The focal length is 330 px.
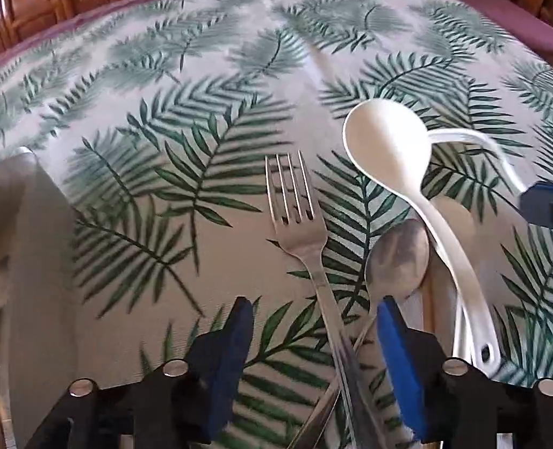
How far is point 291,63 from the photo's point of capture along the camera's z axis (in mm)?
275

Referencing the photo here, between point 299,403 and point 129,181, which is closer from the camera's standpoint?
point 299,403

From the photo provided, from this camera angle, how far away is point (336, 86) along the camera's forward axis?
0.251 m

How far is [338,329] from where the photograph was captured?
145 millimetres

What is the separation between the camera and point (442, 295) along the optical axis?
0.491ft

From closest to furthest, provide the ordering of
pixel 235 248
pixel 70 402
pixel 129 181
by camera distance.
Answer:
pixel 70 402 → pixel 235 248 → pixel 129 181

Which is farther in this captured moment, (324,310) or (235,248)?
(235,248)

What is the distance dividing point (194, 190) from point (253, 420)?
0.434ft

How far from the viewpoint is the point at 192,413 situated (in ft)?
0.221

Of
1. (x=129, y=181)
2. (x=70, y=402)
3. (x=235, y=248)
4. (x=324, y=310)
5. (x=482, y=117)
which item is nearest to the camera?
(x=70, y=402)

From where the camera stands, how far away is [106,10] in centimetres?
78.2

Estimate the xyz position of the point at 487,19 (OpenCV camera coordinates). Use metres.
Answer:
(0.336, -0.344, 0.384)

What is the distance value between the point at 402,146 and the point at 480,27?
0.371 meters

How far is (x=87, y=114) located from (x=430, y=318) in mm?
310

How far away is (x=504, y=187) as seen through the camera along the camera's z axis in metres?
0.187

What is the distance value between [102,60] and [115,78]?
7.1cm

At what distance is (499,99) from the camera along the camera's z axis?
24.5 cm

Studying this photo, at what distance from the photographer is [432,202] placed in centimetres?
17.9

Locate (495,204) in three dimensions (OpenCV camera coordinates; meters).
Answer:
(0.140, -0.013, 0.179)

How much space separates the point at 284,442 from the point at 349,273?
88 millimetres

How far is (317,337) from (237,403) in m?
0.048

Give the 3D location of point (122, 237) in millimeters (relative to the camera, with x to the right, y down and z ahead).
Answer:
(-92, 8, 181)
